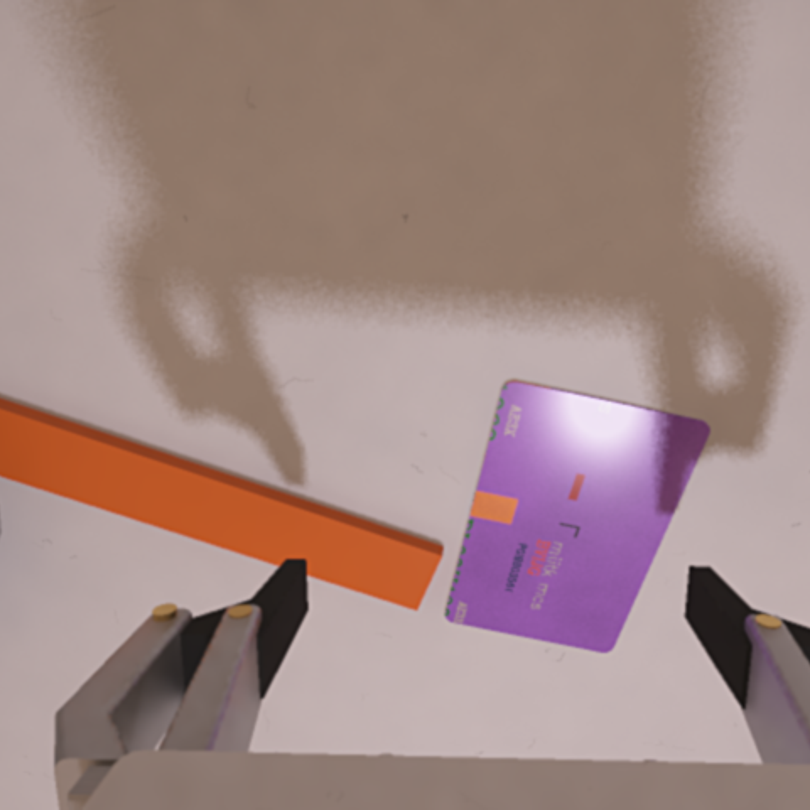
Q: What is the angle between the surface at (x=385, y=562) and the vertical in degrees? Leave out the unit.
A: 90
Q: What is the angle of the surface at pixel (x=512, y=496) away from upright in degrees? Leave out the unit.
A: 90
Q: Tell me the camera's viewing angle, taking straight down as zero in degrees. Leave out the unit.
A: 30
